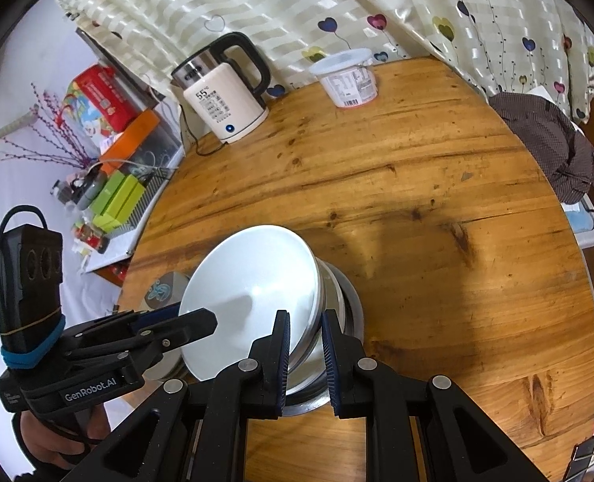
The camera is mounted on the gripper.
Tell which is farther away: pixel <420, 304> or pixel <366, 166>. Answer: pixel <366, 166>
Pick the nearer of pixel <162, 244> and pixel <173, 369>. Answer: pixel <173, 369>
dist pixel <420, 304> to pixel <119, 285>? Answer: 1.414 m
Is the distance from the camera to pixel <320, 212> greater than the distance to pixel <111, 345>? (yes/no) Answer: yes
In this picture, how far from the camera is pixel <119, 285>? Answer: 1.069 m
How far is it from pixel <162, 244> over to pixel <320, 212>? Answer: 0.347 m
